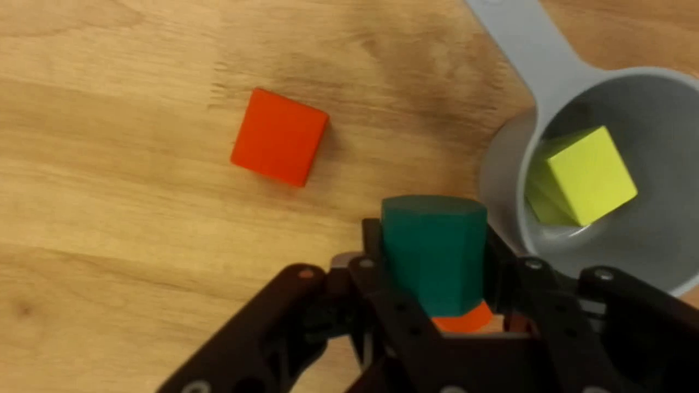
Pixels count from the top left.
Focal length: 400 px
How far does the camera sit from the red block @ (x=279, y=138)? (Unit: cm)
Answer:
The camera is 16.3 centimetres from the red block @ (x=279, y=138).
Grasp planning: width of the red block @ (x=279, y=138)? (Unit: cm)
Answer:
Around 3.2 centimetres across.
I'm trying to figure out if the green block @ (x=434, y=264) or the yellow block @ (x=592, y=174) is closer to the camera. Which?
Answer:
The green block is in front.
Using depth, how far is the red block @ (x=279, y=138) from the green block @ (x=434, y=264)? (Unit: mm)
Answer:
That's roughly 79 millimetres.
